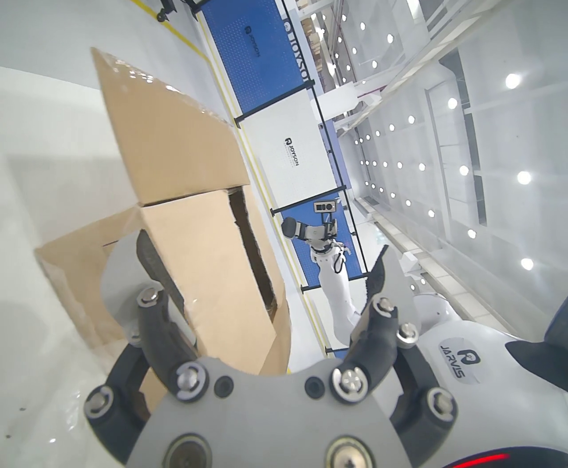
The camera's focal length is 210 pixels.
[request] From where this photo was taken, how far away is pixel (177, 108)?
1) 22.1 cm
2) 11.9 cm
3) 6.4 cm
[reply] 1)
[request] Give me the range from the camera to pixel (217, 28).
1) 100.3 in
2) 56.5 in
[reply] 1)
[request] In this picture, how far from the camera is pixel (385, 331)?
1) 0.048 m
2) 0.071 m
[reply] 2)
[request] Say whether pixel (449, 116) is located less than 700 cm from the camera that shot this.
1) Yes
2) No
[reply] 1)
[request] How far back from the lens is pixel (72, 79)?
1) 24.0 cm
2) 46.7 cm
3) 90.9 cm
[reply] 3)
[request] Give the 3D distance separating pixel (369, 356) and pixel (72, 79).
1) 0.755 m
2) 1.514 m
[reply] 2)
